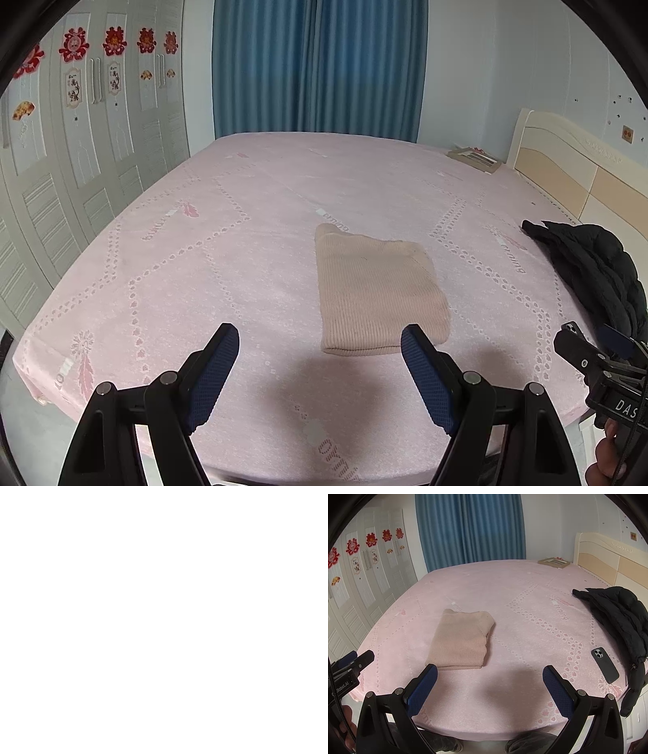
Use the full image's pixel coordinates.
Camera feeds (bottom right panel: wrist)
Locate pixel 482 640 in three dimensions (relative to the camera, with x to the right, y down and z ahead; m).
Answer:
(-0.022, 0.032, 0.357)

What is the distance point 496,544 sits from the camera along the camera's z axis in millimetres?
1784

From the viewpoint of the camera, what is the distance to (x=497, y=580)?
86.8 centimetres

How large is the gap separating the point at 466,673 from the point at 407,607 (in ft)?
2.373

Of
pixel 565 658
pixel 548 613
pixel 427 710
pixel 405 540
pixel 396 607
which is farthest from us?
pixel 405 540

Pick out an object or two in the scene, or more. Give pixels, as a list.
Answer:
- black jacket [618, 618]
- phone [605, 665]

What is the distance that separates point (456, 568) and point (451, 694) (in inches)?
57.74

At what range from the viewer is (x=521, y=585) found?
30.52 inches

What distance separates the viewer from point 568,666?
31.5cm

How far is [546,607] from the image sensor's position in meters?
0.562

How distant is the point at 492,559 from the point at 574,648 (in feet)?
6.932

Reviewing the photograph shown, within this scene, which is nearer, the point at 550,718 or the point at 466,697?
the point at 550,718

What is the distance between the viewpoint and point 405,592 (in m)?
1.026

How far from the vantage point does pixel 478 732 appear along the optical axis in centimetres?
21.4

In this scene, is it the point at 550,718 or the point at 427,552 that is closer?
the point at 550,718

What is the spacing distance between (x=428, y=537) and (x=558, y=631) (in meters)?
2.504

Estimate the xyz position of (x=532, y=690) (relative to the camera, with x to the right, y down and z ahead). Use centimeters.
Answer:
(11.1, 15.8, 28.4)

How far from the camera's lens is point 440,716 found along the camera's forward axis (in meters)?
0.244
